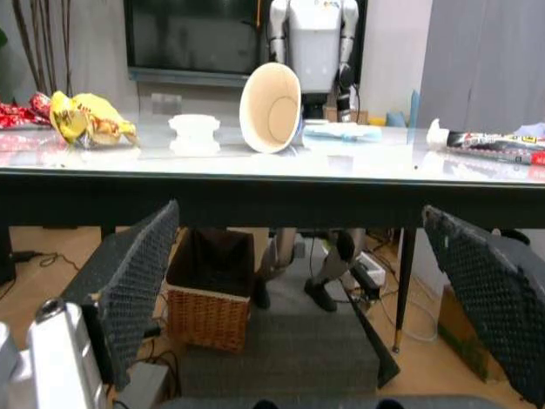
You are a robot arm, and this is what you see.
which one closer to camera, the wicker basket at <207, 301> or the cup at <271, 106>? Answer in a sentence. Of the wicker basket at <207, 301> and the cup at <271, 106>, nearest the camera position is the cup.
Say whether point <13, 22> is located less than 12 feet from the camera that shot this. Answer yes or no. Yes.
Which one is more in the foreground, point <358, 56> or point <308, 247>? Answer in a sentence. Point <358, 56> and point <308, 247> differ in depth, and the closer of them is point <308, 247>.
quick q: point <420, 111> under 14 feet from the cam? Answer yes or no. Yes.
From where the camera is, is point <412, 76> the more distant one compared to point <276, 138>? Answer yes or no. Yes.
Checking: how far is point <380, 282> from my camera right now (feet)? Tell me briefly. Measured from the camera, point <380, 282> is 6 feet away.
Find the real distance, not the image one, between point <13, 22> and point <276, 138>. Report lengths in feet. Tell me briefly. The distance separating point <13, 22> and point <276, 138> is roughly 9 feet.
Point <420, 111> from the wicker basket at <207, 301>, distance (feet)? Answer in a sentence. Taking depth into account, point <420, 111> and the wicker basket at <207, 301> are 5 feet apart.
